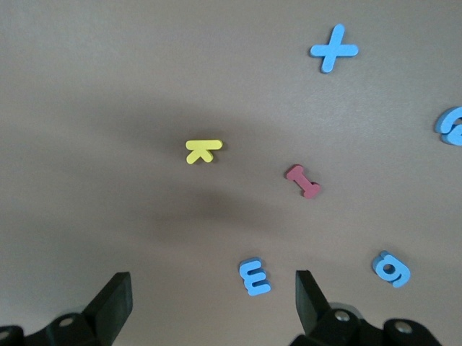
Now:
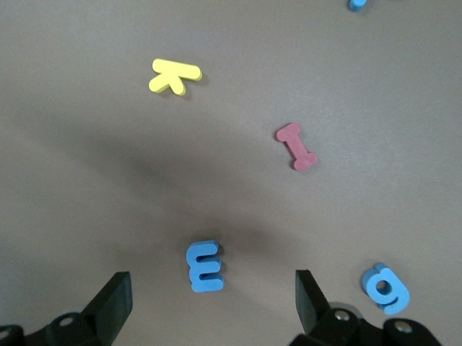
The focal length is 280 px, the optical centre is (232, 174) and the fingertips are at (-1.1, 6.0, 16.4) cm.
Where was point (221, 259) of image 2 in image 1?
[265, 269]
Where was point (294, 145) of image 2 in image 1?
[301, 182]
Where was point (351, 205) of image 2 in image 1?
[353, 214]
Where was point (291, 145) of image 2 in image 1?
[299, 181]
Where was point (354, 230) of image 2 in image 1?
[359, 231]
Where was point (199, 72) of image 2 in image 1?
[221, 143]
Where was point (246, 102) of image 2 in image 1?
[259, 156]
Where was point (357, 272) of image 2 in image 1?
[368, 260]
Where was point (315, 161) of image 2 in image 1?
[320, 190]
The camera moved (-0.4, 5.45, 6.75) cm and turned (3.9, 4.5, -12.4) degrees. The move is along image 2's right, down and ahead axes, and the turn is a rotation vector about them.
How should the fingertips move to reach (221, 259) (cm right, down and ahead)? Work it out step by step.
In image 1: (265, 269)
Lens distortion: small
Without the rotation = (265, 269) rotated by (-3.9, -4.5, 12.4) degrees = (220, 293)
Disparity in y = 293 - 259 = 34 px
Pixels from centre = 293 - 174 = 119 px
Depth = (focal length * move down - pixels from centre * move ahead) / disparity = (280 * 5.45 - 119 * 6.75) / 34 = (1526 - 803.25) / 34 = 722.75 / 34 = 21.3 cm
Right of the camera = (x - centre x) * depth / focal length = (221 - 232) * 21.3 / 280 = -0.8 cm
Down from the camera = (y - centre y) * depth / focal length = (259 - 174) * 21.3 / 280 = 6.5 cm
Offset = (right, down, depth) - fingertips = (-0.8, 6.5, 21.3) - (-1.1, 6.0, 16.4) = (0.3, 0.5, 4.9) cm
Between the fingers? no
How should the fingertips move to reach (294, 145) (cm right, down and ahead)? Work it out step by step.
In image 1: (301, 182)
Lens distortion: small
Without the rotation = (301, 182) rotated by (-3.9, -4.5, 12.4) degrees = (273, 213)
Disparity in y = 213 - 145 = 68 px
Pixels from centre = 213 - 174 = 39 px
Depth = (focal length * move down - pixels from centre * move ahead) / disparity = (280 * 5.45 - 39 * 6.75) / 68 = (1526 - 263.25) / 68 = 1262.75 / 68 = 18.6 cm
Right of the camera = (x - centre x) * depth / focal length = (294 - 232) * 18.6 / 280 = 4.1 cm
Down from the camera = (y - centre y) * depth / focal length = (145 - 174) * 18.6 / 280 = -1.9 cm
Offset = (right, down, depth) - fingertips = (4.1, -1.9, 18.6) - (-1.1, 6.0, 16.4) = (5.2, -7.9, 2.2) cm
Between the fingers? no
